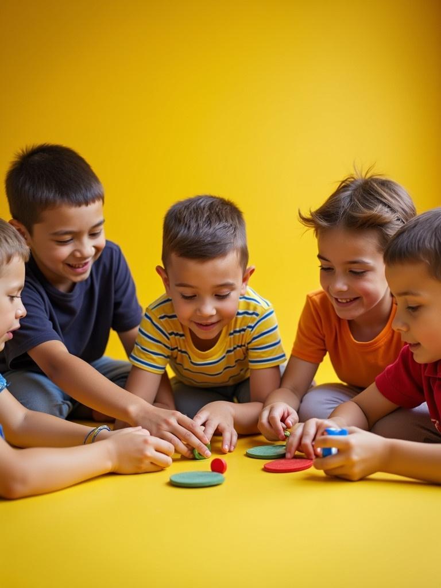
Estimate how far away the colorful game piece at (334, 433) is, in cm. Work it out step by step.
Endpoints: (329, 427), (329, 456)
Real size ≈ 4.9 cm
Size in the image = 456 - 427 = 29 px
Focal length ≈ 770 px
Depth = focal length · real size / size in the image = 770 · 4.9 / 29 = 130.1 cm
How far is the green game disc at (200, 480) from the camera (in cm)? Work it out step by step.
Endpoints: (168, 480), (224, 478)
Real size ≈ 10.1 cm
Size in the image = √((224 - 168)² + (480 - 478)²) = 56 px
Depth = focal length · real size / size in the image = 770 · 10.1 / 56 = 138.9 cm
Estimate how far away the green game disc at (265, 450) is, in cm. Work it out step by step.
Endpoints: (245, 452), (285, 452)
Real size ≈ 8.2 cm
Size in the image = 285 - 245 = 40 px
Depth = focal length · real size / size in the image = 770 · 8.2 / 40 = 157.8 cm
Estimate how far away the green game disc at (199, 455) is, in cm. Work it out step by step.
Endpoints: (192, 456), (211, 450)
Real size ≈ 3.9 cm
Size in the image = √((211 - 192)² + (456 - 450)²) = 20 px
Depth = focal length · real size / size in the image = 770 · 3.9 / 20 = 150.2 cm
